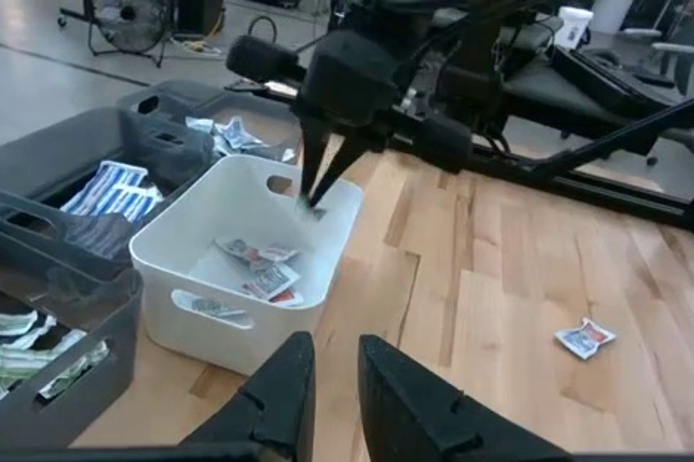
Q1. How far is the grey bin seen at (28,174) from the end effector fingertips (centimeters)? No need to be exact. Answer in JSON.
A1. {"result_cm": 38}

Q2. How far is the white bin seen at (228,207) from the end effector fingertips (centimeters)? No need to be exact. Answer in JSON.
A2. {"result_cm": 31}

